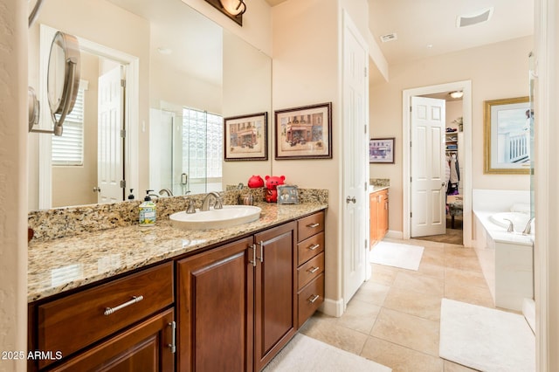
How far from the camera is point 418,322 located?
197 cm

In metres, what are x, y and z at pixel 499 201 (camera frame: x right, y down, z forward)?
(3.07, 0.21, 3.62)

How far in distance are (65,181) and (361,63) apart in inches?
100

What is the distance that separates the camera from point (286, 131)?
7.52 feet

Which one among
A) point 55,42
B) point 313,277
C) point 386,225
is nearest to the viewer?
point 55,42

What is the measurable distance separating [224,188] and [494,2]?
3.41 meters

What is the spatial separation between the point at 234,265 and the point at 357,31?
2365mm

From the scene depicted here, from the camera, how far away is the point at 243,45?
6.97 ft

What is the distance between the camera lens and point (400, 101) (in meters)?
4.31

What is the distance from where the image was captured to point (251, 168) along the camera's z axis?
229 centimetres

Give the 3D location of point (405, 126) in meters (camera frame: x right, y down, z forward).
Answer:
(2.06, -0.98, 4.23)

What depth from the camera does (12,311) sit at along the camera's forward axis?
1.40 ft

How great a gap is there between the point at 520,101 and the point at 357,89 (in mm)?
2716

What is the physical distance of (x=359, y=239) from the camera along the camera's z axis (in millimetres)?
2498

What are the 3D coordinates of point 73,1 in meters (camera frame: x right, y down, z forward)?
(-0.90, -0.81, 1.14)

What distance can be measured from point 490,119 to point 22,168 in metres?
4.77

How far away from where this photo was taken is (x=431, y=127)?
440 cm

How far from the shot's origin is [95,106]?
1226 millimetres

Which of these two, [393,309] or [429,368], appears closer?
[429,368]

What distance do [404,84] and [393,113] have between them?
1.62 feet

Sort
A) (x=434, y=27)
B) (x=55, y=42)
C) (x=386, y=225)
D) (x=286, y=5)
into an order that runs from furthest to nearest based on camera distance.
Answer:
(x=386, y=225) > (x=434, y=27) > (x=286, y=5) > (x=55, y=42)

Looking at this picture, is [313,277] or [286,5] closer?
[313,277]
